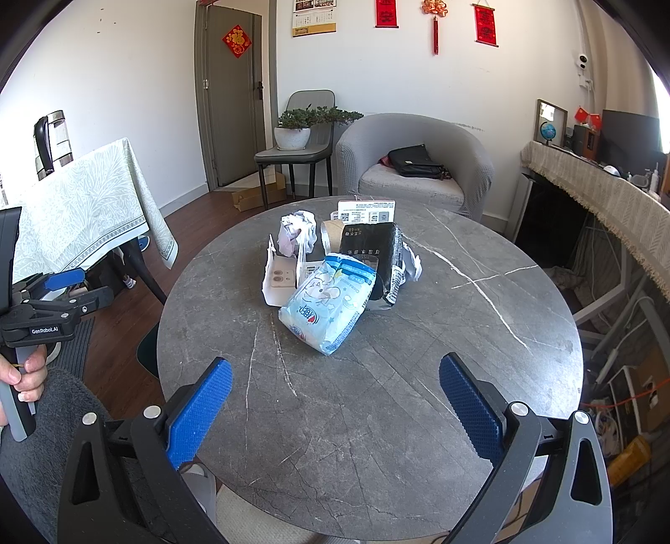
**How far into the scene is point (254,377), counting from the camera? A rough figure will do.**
176 mm.

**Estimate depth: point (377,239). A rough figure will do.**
217 mm.

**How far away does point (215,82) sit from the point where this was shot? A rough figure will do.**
1671 mm.

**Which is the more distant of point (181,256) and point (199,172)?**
Point (199,172).

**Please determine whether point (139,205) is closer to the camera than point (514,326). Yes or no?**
No.

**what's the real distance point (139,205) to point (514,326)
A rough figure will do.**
827 mm.

